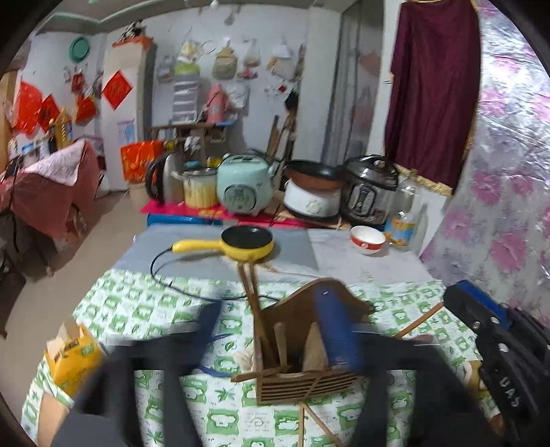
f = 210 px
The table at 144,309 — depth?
35.9 centimeters
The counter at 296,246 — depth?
66.8 centimeters
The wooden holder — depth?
24.7 centimeters
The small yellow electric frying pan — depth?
57.1 centimeters
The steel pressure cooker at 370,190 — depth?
73.9 centimeters
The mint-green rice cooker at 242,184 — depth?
70.8 centimeters
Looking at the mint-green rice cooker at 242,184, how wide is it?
20.6 centimeters
